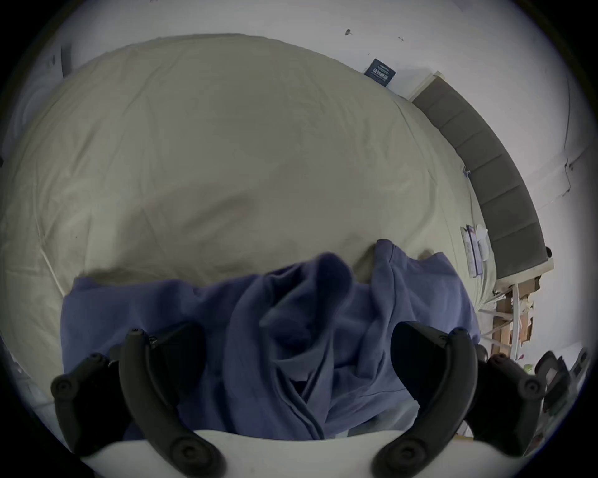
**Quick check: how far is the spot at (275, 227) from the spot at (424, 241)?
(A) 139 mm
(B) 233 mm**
(B) 233 mm

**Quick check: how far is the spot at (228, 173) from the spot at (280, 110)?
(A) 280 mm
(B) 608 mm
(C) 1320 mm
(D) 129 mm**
(D) 129 mm

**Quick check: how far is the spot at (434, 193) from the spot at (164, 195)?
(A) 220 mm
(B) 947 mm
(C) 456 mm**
(C) 456 mm

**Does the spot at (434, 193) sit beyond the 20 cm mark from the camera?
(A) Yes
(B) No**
(A) Yes

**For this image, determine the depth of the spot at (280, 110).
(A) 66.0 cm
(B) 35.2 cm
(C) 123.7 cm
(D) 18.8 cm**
(D) 18.8 cm

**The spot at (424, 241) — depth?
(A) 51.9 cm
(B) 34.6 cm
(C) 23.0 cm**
(C) 23.0 cm

